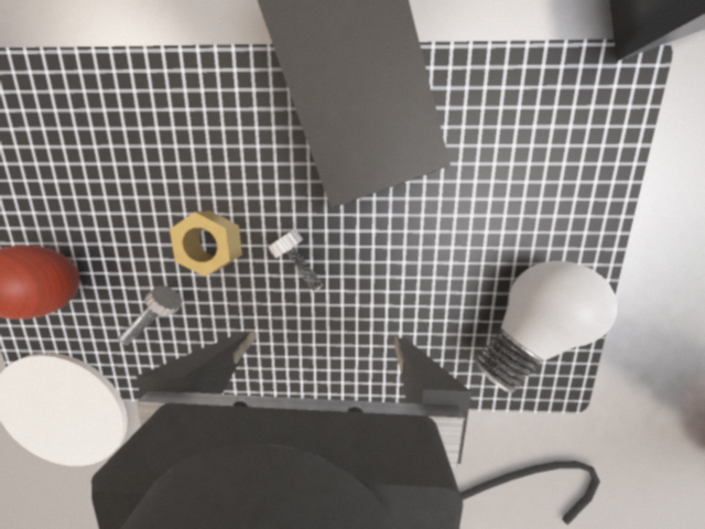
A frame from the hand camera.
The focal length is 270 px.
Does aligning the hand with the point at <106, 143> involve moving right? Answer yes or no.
No.
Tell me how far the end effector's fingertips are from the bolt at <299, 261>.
4.7 centimetres.
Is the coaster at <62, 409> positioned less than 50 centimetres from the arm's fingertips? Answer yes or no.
Yes.
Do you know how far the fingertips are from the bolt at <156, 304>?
10.5 centimetres.
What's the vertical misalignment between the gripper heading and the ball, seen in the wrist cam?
Up: 2.7 centimetres.
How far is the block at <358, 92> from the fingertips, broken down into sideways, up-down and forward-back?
Right: 1.7 centimetres; up: 11.5 centimetres; forward: 0.0 centimetres.
